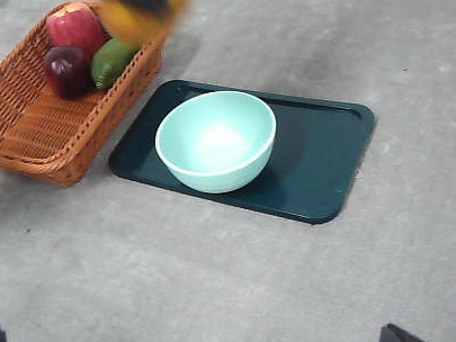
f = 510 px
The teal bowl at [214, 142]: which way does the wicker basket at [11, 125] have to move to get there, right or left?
Right
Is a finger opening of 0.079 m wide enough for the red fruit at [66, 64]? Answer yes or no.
Yes
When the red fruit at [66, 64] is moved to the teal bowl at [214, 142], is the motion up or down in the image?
Down
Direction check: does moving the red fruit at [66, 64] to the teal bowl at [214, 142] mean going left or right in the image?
Right
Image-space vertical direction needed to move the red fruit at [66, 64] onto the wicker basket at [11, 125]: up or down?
Down
